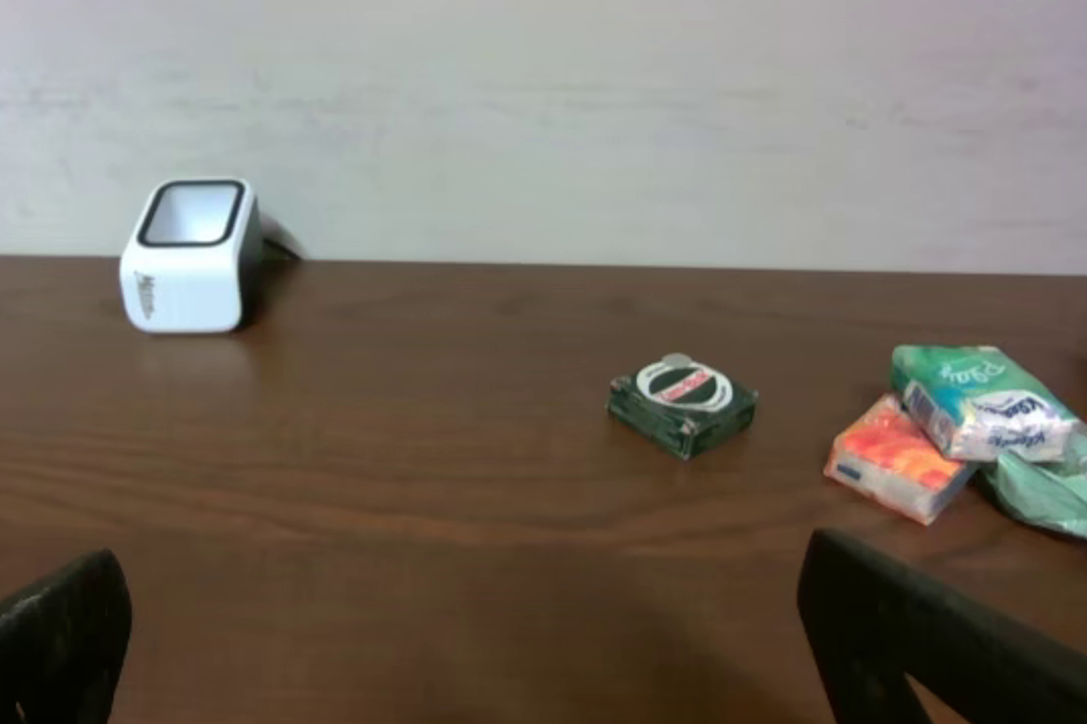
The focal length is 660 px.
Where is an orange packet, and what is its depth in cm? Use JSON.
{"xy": [897, 457], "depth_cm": 33.4}
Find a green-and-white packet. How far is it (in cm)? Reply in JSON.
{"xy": [972, 402], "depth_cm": 32.6}
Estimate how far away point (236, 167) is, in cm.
59.3
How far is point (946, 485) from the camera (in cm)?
31.9
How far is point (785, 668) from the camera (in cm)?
26.4
